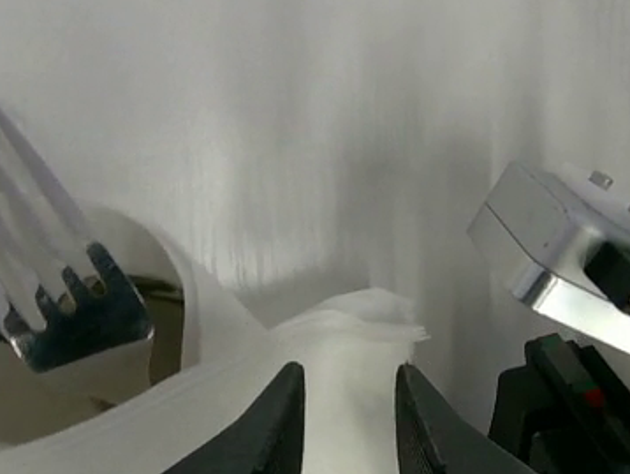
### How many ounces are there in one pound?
16 ounces

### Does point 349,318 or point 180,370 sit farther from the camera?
Point 349,318.

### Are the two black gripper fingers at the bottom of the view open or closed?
The gripper is open, as there is a clear gap between its fingers.

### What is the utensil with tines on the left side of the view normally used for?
It is normally used for picking up food and eating it.

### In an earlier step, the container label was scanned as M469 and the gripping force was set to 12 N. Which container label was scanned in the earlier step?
M469

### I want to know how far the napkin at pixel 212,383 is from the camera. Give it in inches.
~7.3 inches.

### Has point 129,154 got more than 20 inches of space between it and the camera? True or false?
False.

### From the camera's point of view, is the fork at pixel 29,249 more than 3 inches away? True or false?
True.

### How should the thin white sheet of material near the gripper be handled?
It should be grasped gently and lifted slowly so that it does not tear or crumple.

